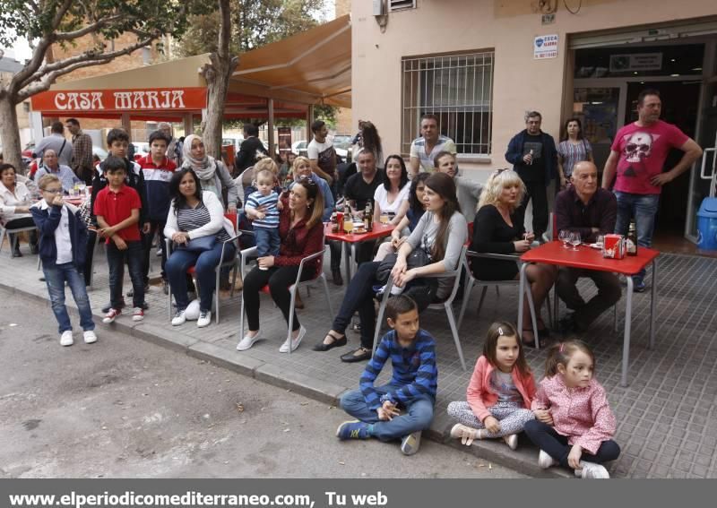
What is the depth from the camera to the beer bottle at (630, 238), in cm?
444.1
